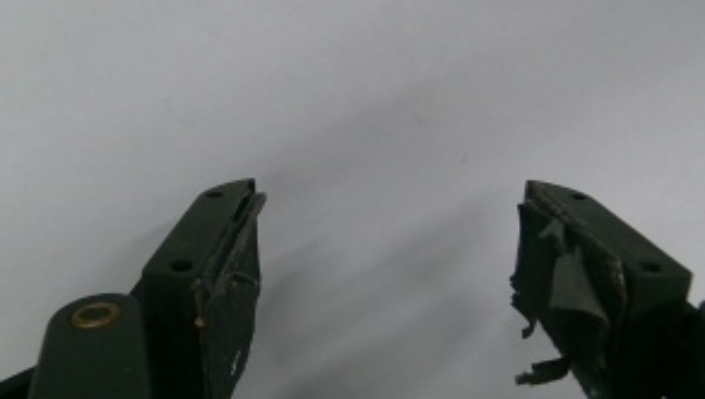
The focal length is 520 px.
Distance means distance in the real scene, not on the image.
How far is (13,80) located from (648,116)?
0.554 ft

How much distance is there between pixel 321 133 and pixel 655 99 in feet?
0.31

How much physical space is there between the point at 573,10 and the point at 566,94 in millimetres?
32

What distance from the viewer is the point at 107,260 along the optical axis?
11.4 centimetres

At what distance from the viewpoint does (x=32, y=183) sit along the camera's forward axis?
12.0 cm

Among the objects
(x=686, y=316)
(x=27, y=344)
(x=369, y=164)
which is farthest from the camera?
(x=369, y=164)

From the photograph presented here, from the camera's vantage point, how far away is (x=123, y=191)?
0.398 ft

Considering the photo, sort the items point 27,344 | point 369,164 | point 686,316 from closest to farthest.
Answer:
point 686,316 → point 27,344 → point 369,164

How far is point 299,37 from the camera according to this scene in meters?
0.14

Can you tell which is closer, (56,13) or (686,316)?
(686,316)

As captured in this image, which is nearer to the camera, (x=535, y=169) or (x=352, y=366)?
(x=352, y=366)

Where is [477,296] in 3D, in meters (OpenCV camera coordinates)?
(0.029, 0.022, 0.120)

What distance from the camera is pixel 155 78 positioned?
5.27 inches

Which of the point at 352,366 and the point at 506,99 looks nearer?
the point at 352,366

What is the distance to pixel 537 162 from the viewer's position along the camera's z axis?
0.445 ft

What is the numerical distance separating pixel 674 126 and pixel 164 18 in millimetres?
144

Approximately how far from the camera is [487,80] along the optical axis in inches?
5.67

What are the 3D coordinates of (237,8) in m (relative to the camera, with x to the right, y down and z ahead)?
(-0.032, -0.054, 0.145)

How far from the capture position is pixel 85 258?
11.4 cm

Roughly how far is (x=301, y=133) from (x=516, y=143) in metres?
0.06

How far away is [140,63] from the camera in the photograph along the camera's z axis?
0.444 feet

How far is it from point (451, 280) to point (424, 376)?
0.074 feet

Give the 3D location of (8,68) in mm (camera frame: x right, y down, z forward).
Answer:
(-88, -33, 131)
